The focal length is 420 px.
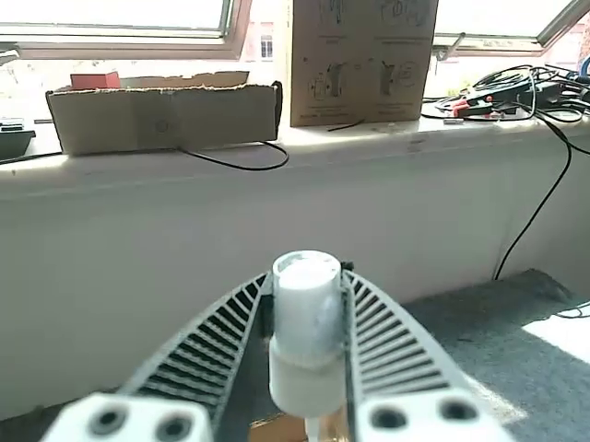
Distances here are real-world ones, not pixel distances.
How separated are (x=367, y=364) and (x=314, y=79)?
412 millimetres

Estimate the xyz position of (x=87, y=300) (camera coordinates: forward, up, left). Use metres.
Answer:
(0.409, -0.078, 0.203)

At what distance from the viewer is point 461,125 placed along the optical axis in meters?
0.506

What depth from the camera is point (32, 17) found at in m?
0.680

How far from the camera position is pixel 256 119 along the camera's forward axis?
0.355 m

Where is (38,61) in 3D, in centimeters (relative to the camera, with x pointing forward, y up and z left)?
(71.6, 27.5, 44.1)

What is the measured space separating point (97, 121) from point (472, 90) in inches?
20.43

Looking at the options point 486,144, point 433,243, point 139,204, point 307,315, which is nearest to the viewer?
point 307,315

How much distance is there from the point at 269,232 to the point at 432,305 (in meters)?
0.286

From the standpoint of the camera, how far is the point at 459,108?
536 mm

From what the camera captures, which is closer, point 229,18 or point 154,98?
point 154,98

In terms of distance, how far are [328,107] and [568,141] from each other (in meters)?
0.335

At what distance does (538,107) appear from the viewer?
0.580m

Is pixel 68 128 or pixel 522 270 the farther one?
pixel 522 270

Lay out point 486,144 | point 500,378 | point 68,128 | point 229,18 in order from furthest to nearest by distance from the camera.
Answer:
point 229,18 > point 486,144 > point 500,378 > point 68,128

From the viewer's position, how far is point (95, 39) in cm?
71.7

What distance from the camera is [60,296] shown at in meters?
0.397

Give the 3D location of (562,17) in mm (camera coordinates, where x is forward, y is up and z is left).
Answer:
(1102, 544, -714)

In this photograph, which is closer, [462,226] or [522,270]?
[462,226]

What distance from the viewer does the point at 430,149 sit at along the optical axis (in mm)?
487

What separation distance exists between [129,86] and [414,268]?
0.422 meters

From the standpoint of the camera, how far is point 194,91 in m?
0.334

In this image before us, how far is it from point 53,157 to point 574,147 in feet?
1.997
